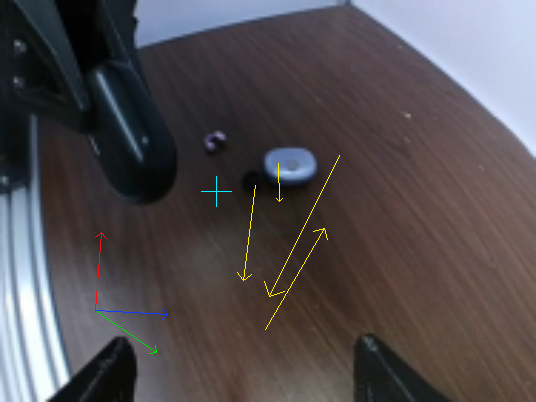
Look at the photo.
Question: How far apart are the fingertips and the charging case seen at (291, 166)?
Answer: The fingertips are 31.1 centimeters from the charging case seen at (291, 166).

